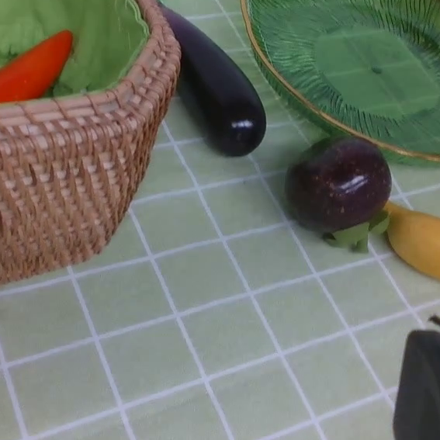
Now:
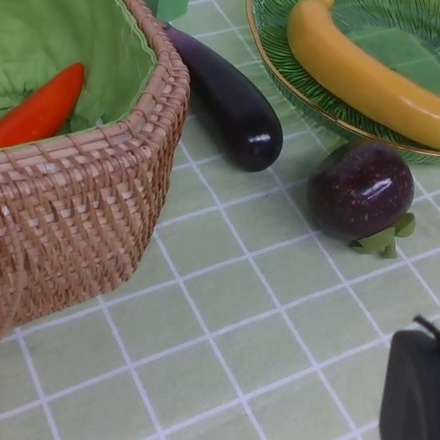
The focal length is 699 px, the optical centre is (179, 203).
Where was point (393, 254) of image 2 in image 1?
[364, 250]
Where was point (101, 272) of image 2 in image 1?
[73, 242]
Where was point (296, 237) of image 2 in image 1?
[270, 225]
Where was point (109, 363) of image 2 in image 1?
[74, 334]
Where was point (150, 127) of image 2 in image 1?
[138, 99]
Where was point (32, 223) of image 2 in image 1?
[10, 185]
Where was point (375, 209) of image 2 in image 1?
[351, 203]
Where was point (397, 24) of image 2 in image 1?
[386, 25]
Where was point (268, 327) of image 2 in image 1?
[236, 311]
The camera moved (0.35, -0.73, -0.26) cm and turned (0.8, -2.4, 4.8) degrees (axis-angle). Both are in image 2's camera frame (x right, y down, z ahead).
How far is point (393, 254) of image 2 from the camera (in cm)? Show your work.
Same point in image 1: (364, 250)
Lens distortion: small
Corrected for the turn = (364, 250) rotated by (-0.8, 2.4, -4.8) degrees = (400, 243)
Shift in y = 243 - 254 = -11 px
Pixels from centre = 243 - 203 = 40 px
Depth = (focal length * move down - pixels from centre * move ahead) / shift = (699 * (-0.73) - 40 * (-0.26)) / (-11) = (-510.27 - (-10.4)) / (-11) = -499.87 / (-11) = 45.4 cm
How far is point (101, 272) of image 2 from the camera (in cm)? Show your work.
Same point in image 1: (73, 242)
Lens distortion: small
Corrected for the turn = (73, 242) rotated by (-0.8, 2.4, -4.8) degrees = (107, 259)
Shift in y = 259 - 272 = -13 px
Pixels from centre = 259 - 203 = 56 px
Depth = (focal length * move down - pixels from centre * move ahead) / shift = (699 * (-0.73) - 56 * (-0.26)) / (-13) = (-510.27 - (-14.56)) / (-13) = -495.71 / (-13) = 38.1 cm
